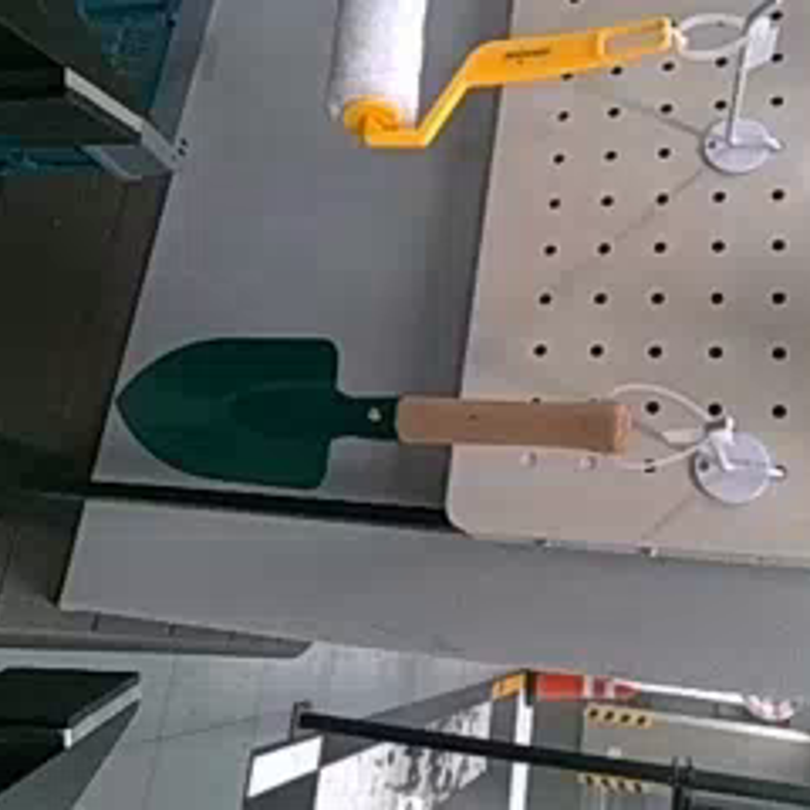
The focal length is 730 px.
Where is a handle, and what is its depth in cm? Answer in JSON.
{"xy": [575, 426], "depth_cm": 26.4}
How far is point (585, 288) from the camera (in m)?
0.381
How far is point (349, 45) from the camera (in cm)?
32.9
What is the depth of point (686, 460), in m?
0.342
